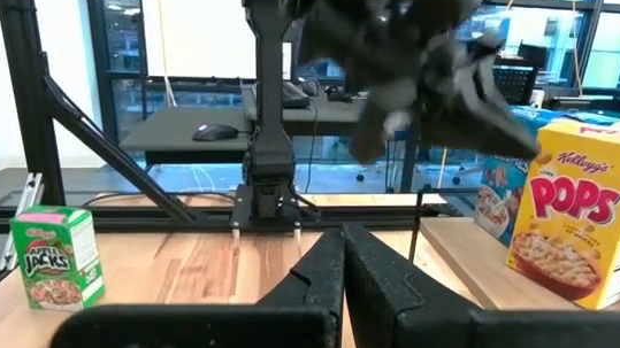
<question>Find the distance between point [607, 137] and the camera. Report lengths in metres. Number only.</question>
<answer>0.253</answer>
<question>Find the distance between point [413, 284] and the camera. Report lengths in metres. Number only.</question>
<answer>0.067</answer>
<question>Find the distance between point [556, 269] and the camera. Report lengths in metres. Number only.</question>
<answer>0.291</answer>
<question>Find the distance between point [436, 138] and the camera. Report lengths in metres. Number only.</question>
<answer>0.277</answer>
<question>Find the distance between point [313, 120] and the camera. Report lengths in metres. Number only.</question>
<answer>1.040</answer>
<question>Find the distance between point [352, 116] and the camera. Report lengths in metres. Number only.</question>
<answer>1.107</answer>
